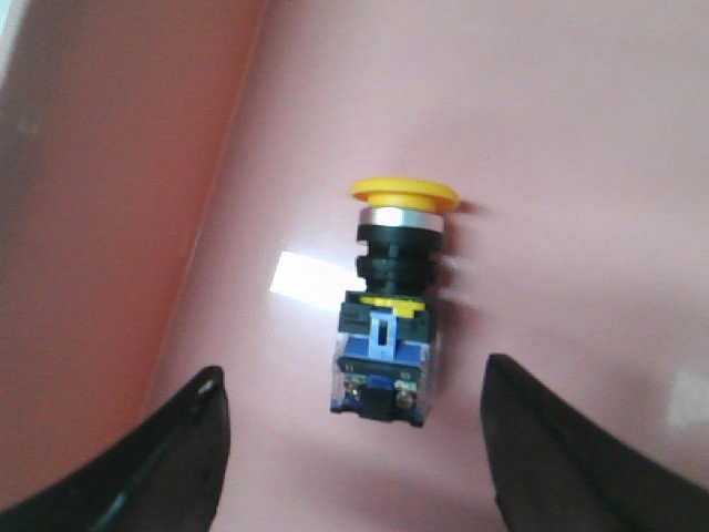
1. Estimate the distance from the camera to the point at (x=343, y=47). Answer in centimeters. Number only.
22.0
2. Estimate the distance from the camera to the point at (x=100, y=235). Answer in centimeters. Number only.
17.3
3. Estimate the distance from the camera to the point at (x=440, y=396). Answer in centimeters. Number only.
19.6
